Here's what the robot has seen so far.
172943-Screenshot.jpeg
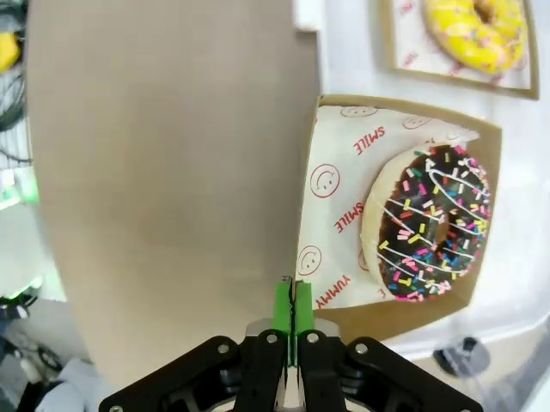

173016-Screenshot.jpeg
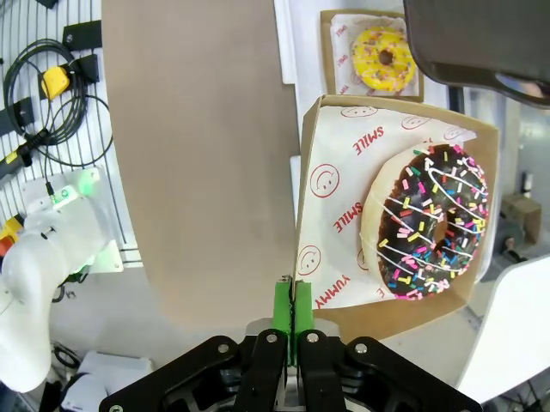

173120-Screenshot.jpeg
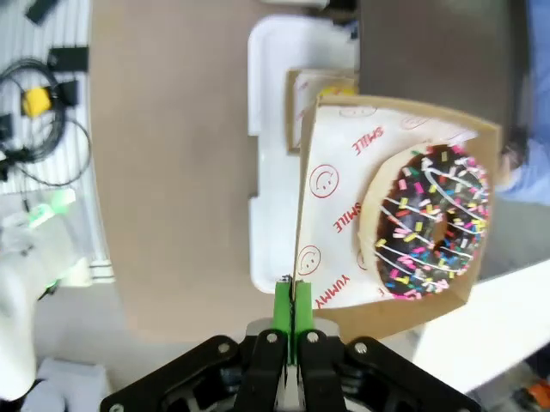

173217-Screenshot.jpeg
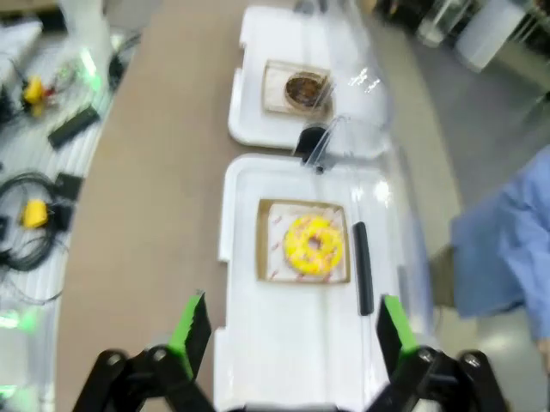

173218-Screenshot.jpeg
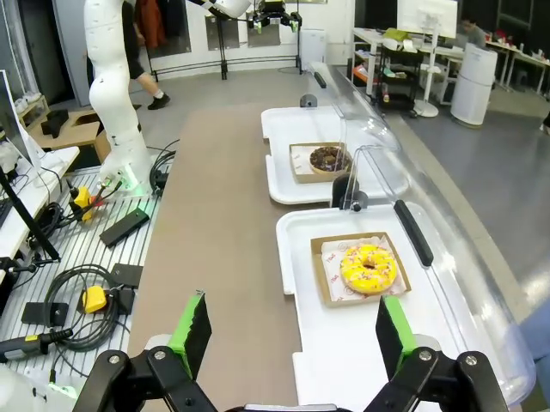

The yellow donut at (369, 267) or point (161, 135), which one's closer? The yellow donut at (369, 267), I think.
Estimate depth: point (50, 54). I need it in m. It's 3.278 m away.
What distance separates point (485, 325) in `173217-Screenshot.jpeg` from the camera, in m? It's roughly 1.436 m from the lens.
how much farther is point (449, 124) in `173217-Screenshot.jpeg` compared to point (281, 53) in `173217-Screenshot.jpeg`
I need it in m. It's 1.378 m deeper.
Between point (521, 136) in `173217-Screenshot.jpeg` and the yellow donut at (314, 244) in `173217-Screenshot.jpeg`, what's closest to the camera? Should be the yellow donut at (314, 244) in `173217-Screenshot.jpeg`.
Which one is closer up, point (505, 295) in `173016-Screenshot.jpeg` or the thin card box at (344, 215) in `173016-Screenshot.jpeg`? The thin card box at (344, 215) in `173016-Screenshot.jpeg` is nearer the lens.
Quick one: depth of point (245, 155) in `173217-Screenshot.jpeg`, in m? The depth is 0.515 m.
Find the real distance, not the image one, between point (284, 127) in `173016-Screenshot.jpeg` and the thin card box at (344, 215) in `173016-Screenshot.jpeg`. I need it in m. Estimated: 0.285 m.
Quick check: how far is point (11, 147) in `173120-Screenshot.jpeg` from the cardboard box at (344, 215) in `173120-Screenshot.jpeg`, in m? Somewhere around 0.724 m.
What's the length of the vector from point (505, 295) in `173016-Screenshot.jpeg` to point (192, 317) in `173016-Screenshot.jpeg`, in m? Approximately 0.729 m.
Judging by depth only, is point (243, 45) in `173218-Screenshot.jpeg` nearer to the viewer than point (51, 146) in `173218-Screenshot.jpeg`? No.
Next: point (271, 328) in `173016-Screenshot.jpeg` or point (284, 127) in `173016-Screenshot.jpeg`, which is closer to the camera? Looks like point (271, 328) in `173016-Screenshot.jpeg`.
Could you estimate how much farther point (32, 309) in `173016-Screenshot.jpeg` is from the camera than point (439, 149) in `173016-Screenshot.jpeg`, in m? About 0.184 m.
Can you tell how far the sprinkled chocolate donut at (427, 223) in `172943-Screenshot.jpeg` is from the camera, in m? I'd say 0.155 m.
